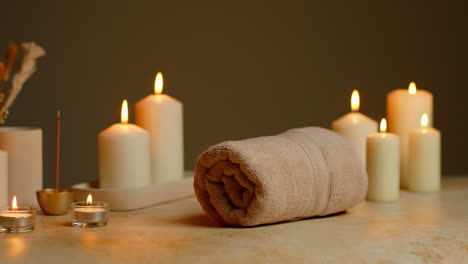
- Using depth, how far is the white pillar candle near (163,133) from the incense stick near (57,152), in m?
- They're about 0.19 m apart.
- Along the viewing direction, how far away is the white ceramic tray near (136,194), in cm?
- Close to 163 cm.
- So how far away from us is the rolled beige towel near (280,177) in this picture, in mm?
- Looks like 1485 mm.
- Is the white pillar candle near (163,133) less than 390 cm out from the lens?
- Yes.
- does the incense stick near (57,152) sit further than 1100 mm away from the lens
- Yes.
